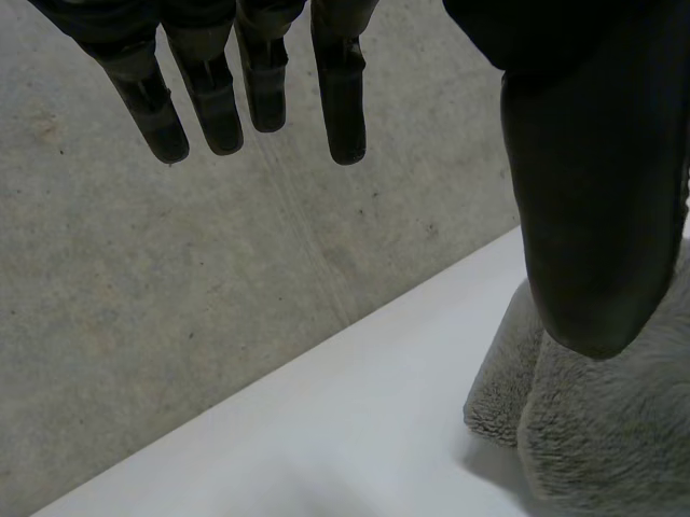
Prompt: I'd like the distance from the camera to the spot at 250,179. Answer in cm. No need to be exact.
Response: around 62 centimeters

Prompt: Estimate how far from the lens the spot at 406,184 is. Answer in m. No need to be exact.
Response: around 0.73 meters

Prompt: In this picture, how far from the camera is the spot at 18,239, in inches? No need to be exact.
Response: around 20 inches

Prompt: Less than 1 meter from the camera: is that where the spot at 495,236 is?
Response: yes

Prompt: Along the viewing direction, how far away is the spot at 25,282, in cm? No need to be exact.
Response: around 50 centimeters

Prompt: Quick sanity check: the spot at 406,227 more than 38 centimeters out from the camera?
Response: yes

